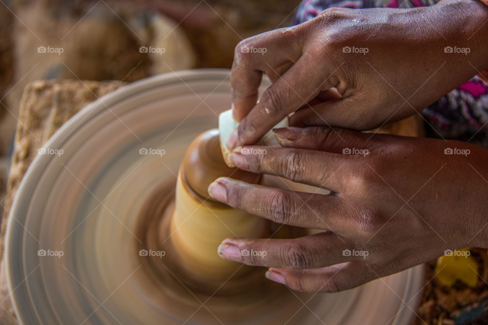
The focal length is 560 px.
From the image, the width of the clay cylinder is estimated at 6 centimeters.
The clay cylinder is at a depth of 32 centimeters.
